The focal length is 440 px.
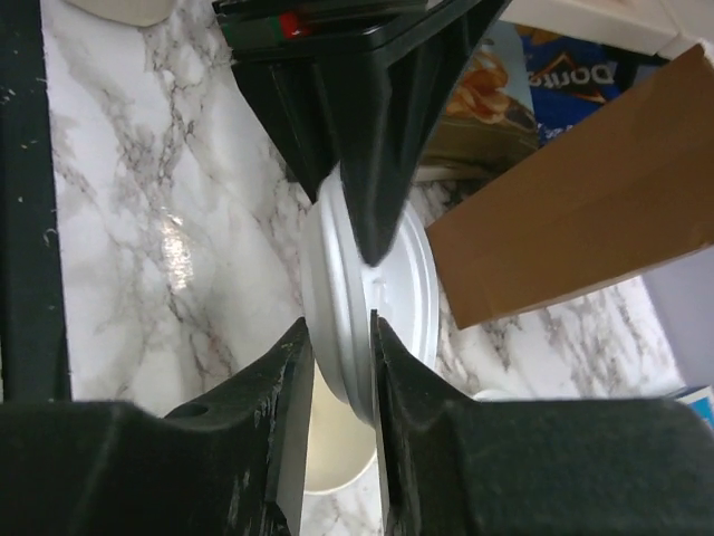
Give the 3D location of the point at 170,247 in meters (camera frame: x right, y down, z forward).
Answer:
(-0.146, -0.018, 0.336)

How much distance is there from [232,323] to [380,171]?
0.753ft

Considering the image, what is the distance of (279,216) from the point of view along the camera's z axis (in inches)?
15.38

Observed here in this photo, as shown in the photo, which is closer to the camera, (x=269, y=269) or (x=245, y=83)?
(x=245, y=83)

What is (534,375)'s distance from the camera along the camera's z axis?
472 millimetres

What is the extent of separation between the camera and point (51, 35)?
1.141ft

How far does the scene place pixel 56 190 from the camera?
312 millimetres

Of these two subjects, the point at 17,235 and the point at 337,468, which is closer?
the point at 337,468

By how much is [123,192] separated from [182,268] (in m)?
0.074

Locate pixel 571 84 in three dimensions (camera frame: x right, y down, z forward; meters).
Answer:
(0.282, -0.247, 0.577)

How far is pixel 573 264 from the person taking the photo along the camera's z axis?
32.7 centimetres

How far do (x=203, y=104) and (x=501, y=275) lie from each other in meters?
0.307

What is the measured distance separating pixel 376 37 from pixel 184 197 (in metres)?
0.286

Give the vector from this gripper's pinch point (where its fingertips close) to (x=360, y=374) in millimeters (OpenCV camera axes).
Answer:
(6, 14, -8)

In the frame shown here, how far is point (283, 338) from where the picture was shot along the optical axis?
0.124 meters

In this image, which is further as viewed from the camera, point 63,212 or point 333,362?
point 63,212

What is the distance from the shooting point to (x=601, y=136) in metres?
0.294

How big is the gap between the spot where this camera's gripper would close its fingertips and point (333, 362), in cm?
1.2

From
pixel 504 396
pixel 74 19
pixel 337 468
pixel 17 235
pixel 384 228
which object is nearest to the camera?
pixel 384 228

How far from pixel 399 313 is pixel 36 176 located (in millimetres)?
290

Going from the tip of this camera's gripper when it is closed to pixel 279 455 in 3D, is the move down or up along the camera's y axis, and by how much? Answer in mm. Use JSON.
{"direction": "down", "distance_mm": 17}

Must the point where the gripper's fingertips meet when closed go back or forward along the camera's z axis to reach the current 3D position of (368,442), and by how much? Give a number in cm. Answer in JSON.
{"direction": "forward", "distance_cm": 11.2}

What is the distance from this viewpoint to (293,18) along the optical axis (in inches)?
4.87

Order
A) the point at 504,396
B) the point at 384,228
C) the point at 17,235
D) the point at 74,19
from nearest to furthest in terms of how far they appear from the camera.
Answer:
the point at 384,228 → the point at 17,235 → the point at 74,19 → the point at 504,396

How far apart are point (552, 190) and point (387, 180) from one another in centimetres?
22.6

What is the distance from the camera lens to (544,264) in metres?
0.348

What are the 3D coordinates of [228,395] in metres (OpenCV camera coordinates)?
(-0.025, 0.024, 0.084)
